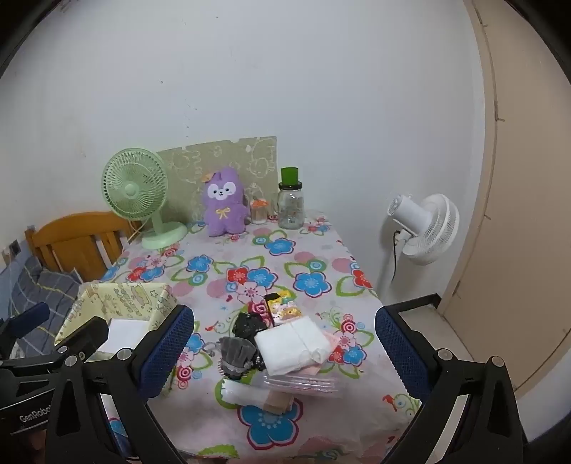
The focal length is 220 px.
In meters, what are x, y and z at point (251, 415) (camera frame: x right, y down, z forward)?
(-0.042, 0.224, 0.222)

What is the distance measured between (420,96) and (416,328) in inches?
49.38

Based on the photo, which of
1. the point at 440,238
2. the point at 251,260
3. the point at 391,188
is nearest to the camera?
the point at 251,260

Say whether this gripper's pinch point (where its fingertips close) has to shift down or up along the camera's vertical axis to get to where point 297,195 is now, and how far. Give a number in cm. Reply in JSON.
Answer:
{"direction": "up", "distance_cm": 18.1}

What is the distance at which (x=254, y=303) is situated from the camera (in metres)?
0.415

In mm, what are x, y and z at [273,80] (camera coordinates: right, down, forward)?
(-33, -533, 572)

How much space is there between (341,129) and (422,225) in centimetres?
44.5

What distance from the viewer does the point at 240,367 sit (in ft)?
0.860

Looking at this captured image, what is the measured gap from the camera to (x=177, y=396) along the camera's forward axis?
0.776 ft

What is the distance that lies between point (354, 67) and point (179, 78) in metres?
0.600

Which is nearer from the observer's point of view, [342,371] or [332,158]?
[342,371]

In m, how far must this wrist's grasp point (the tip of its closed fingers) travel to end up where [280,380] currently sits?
0.180

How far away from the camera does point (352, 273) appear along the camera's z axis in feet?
1.580

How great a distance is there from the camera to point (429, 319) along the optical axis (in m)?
1.147

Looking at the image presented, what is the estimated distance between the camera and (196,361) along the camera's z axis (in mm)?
295

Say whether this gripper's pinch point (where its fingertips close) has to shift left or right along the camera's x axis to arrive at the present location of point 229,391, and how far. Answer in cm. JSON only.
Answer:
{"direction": "left", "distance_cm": 7.2}

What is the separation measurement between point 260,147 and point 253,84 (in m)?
0.229

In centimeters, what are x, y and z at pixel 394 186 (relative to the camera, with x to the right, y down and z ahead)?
(45.6, -23.8, 80.1)

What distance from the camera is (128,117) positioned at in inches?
21.38

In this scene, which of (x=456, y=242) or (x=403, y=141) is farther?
(x=456, y=242)

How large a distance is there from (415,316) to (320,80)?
139.8 cm

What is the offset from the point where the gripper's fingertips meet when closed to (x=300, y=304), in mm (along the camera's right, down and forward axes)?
(31, 77, 278)

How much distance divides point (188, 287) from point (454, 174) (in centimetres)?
117.6

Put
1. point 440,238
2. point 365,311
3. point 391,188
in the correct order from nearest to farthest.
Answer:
1. point 365,311
2. point 440,238
3. point 391,188

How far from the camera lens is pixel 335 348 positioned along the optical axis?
31.5 centimetres

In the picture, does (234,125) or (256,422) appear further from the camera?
(234,125)

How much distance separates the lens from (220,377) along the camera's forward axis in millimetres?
273
